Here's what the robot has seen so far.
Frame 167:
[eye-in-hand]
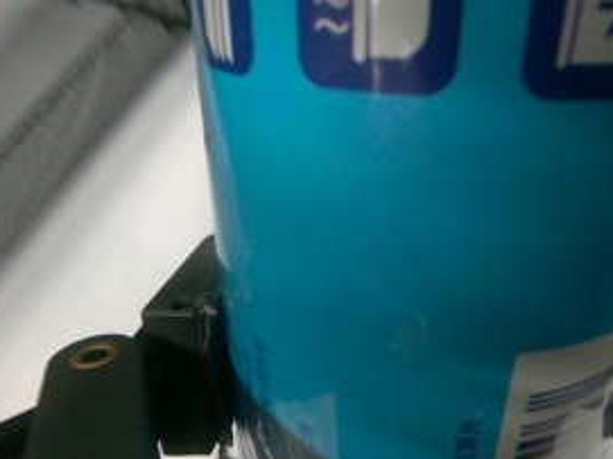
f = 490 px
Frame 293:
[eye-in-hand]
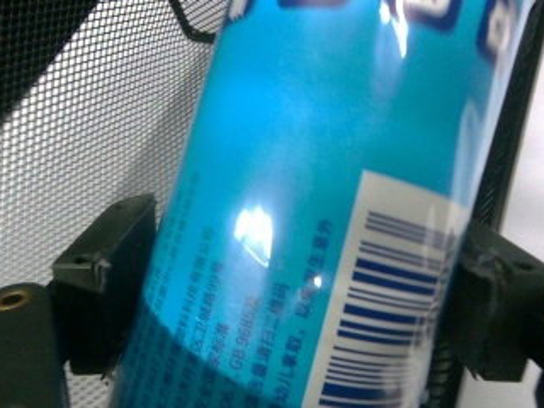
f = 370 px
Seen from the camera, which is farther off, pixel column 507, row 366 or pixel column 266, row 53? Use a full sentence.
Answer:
As for pixel column 507, row 366 and pixel column 266, row 53, the farther away is pixel column 507, row 366.
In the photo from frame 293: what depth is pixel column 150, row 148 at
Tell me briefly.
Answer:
Pixel column 150, row 148 sits 8.2 in from the camera.
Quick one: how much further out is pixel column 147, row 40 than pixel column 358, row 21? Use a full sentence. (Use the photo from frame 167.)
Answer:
Pixel column 147, row 40 is more remote from the camera than pixel column 358, row 21 by 11.0 in.
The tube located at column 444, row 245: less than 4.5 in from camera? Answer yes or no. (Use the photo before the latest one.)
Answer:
Yes
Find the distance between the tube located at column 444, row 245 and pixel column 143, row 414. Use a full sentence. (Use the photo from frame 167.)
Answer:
The 3D distance between the tube located at column 444, row 245 and pixel column 143, row 414 comes to 1.6 in.
